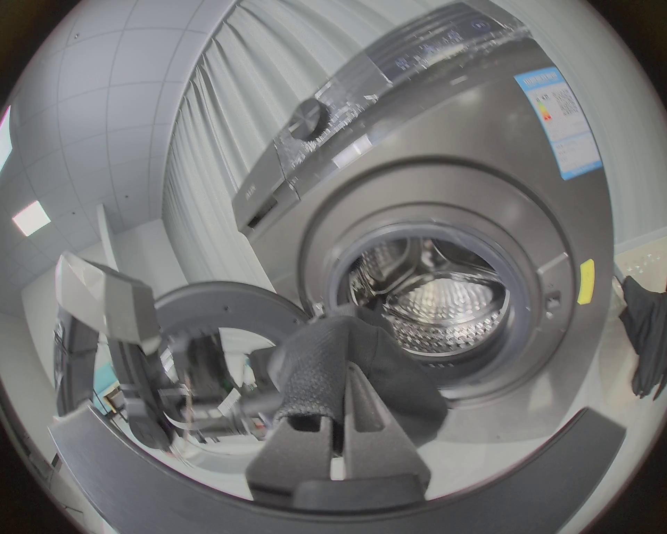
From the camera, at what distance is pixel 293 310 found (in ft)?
1.13

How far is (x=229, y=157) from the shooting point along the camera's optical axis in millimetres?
1081

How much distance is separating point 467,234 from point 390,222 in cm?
9.3

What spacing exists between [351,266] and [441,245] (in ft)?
0.99

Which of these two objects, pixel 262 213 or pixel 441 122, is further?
pixel 262 213

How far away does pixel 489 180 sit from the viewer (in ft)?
0.44

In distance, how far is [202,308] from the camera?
0.27 meters

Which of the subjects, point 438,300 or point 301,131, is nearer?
point 301,131

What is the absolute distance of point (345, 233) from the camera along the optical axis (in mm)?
266

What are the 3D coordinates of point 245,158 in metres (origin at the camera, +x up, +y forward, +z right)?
(0.700, 0.990, -0.571)

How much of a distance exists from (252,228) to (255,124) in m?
0.95

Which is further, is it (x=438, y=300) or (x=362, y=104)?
(x=438, y=300)

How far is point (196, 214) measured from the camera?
172.7 cm

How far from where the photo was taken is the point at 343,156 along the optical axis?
203mm

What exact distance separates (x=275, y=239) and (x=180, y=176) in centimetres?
268.9

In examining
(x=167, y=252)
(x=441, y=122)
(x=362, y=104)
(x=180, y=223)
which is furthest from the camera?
(x=167, y=252)

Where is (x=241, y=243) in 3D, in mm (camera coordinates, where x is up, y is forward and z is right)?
(179, 1314, -720)

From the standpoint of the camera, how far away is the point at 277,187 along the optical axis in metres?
0.27

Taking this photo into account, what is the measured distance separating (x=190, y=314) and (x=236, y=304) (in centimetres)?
8.5

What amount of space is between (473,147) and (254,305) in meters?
0.38

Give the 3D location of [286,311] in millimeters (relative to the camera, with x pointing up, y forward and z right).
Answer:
(-86, 332, -89)

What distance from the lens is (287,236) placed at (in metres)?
0.32

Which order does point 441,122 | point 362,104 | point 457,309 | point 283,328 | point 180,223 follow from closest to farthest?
1. point 441,122
2. point 362,104
3. point 283,328
4. point 457,309
5. point 180,223
